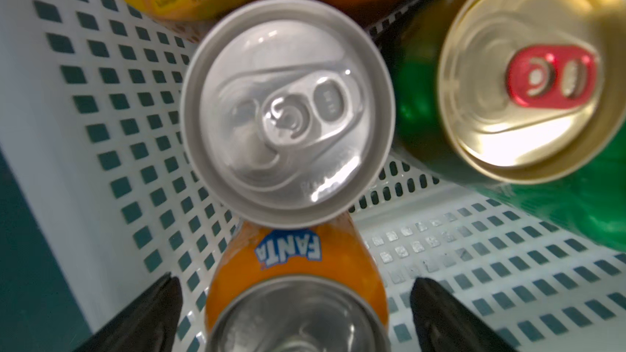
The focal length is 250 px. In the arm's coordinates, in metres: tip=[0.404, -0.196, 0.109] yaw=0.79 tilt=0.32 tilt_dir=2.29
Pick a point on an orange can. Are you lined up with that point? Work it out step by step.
Orange can: pixel (296, 310)
Spot straight below the gripper: (296, 292)
Gap right in the image ≈ 0.000 m
Gap up in the image ≈ 0.013 m, after correcting for the viewing angle (in raw pixels, the point is below the landing spot)
Image right, in the arm's axes = (cos(yaw), sin(yaw)) = (cos(0.79), sin(0.79)) = (0.704, 0.710)
Image up, in the arm's axes = (-sin(yaw), cos(yaw)) = (-0.710, 0.704)
Move = gap right · image right + gap up · image up = 0.000 · (0.704, 0.710) + 0.013 · (-0.710, 0.704) = (-0.009, 0.009) m
Goal = tip + move = (0.404, -0.196) + (-0.009, 0.009) = (0.395, -0.187) m
Length of the move = √((-0.009)² + 0.009²) = 0.013 m
Lined up (within 0.02 m)? 0.013 < 0.02, so yes
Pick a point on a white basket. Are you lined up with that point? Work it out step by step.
White basket: pixel (429, 220)
Spot straight below the gripper: (296, 292)
Gap right in the image ≈ 0.100 m
Gap up in the image ≈ -0.010 m, after correcting for the viewing angle (in raw pixels, the point is above the landing spot)
Image right, in the arm's axes = (cos(yaw), sin(yaw)) = (cos(0.79), sin(0.79)) = (0.704, 0.710)
Image up, in the arm's axes = (-sin(yaw), cos(yaw)) = (-0.710, 0.704)
Move = gap right · image right + gap up · image up = 0.100 · (0.704, 0.710) + (-0.010) · (-0.710, 0.704) = (0.077, 0.064) m
Goal = tip + move = (0.404, -0.196) + (0.077, 0.064) = (0.481, -0.132) m
Length of the move = √(0.077² + 0.064²) = 0.100 m
Lined up (within 0.02 m)? 0.100 ≥ 0.02, so no
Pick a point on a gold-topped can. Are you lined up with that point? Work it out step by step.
Gold-topped can: pixel (515, 59)
Spot straight below the gripper: (296, 292)
Gap right in the image ≈ 0.056 m
Gap up in the image ≈ 0.076 m
Image right, in the arm's axes = (cos(yaw), sin(yaw)) = (cos(0.79), sin(0.79)) = (0.704, 0.710)
Image up, in the arm's axes = (-sin(yaw), cos(yaw)) = (-0.710, 0.704)
Move = gap right · image right + gap up · image up = 0.056 · (0.704, 0.710) + 0.076 · (-0.710, 0.704) = (-0.015, 0.093) m
Goal = tip + move = (0.404, -0.196) + (-0.015, 0.093) = (0.389, -0.103) m
Length of the move = √((-0.015)² + 0.093²) = 0.094 m
Lined up (within 0.02 m)? 0.094 ≥ 0.02, so no
